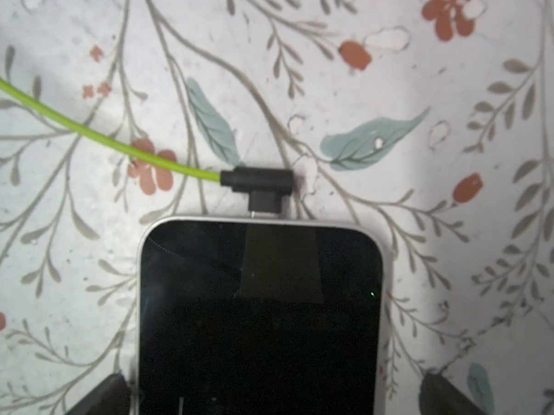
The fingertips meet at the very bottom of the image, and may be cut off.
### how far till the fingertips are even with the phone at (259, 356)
5 mm

